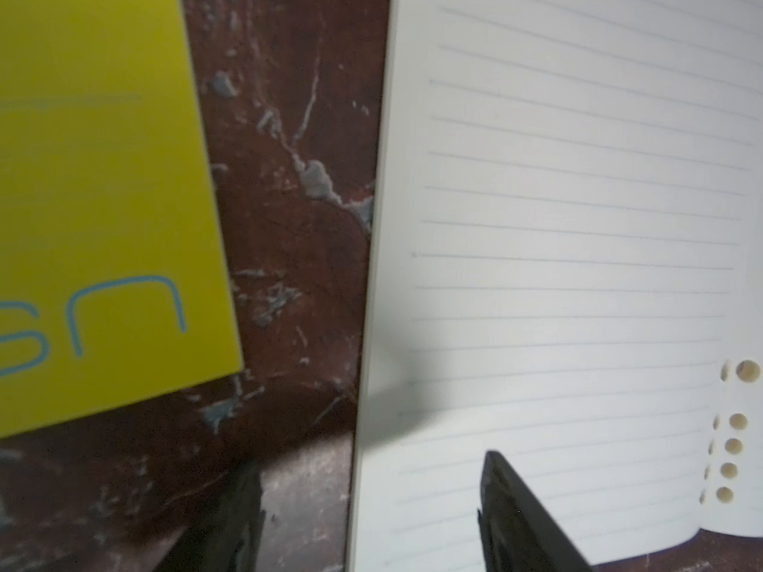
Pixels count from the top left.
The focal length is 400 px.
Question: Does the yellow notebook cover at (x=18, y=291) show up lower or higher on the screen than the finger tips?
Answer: In the photo, the yellow notebook cover at (x=18, y=291) appears higher than the finger tips.

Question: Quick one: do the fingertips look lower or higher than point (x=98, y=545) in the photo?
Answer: The fingertips are higher in the photo.

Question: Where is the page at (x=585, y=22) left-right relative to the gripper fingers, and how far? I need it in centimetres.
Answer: Around 6.0 cm right.

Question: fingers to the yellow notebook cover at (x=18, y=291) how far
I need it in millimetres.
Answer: 82 mm in a straight line.

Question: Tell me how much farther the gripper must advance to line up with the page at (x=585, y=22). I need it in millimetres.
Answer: 62 mm along the approach axis.

